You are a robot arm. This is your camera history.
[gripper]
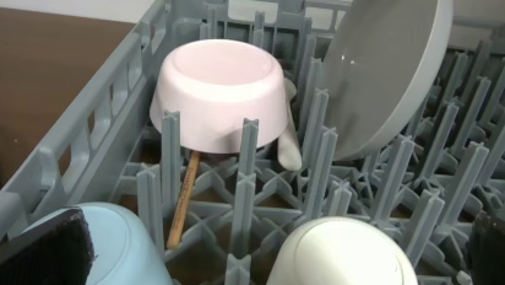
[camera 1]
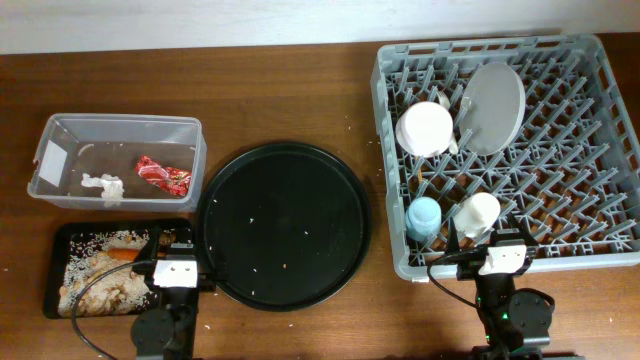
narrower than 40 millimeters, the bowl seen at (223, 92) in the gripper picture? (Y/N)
N
